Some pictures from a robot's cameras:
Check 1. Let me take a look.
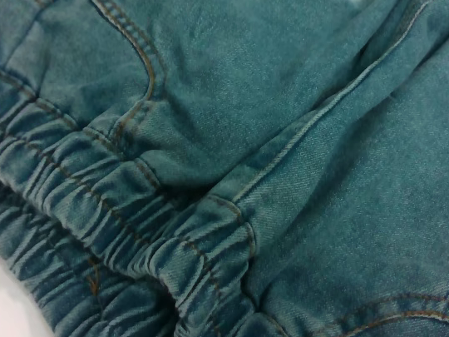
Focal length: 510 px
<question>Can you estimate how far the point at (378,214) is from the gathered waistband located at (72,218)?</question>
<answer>15.1 centimetres</answer>
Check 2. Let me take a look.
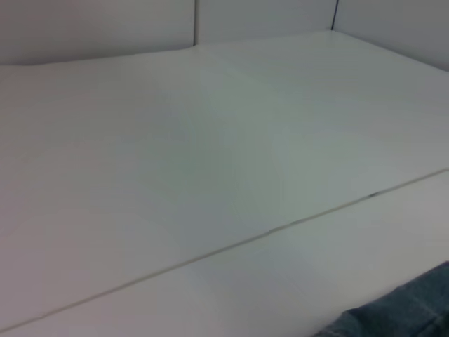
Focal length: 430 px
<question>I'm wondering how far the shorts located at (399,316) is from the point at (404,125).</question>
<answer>38.4 centimetres</answer>
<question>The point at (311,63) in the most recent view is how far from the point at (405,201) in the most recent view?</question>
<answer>47.4 centimetres</answer>
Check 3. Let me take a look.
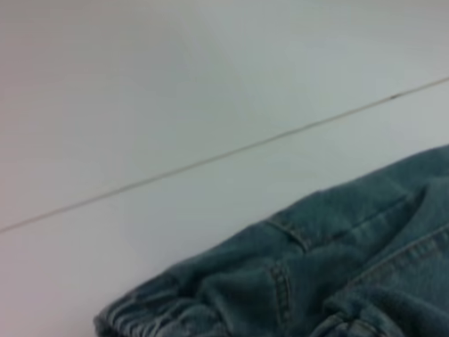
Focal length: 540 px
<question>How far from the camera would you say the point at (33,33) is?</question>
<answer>61.3 centimetres</answer>
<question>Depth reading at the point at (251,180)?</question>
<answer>40.6 centimetres</answer>
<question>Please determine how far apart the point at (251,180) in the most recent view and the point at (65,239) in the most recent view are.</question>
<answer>14.0 centimetres</answer>
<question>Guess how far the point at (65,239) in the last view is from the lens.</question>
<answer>34.6 centimetres</answer>
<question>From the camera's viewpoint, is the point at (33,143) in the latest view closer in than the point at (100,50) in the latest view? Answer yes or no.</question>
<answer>yes</answer>
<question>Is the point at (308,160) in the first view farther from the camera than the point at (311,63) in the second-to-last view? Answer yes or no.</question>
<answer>no</answer>
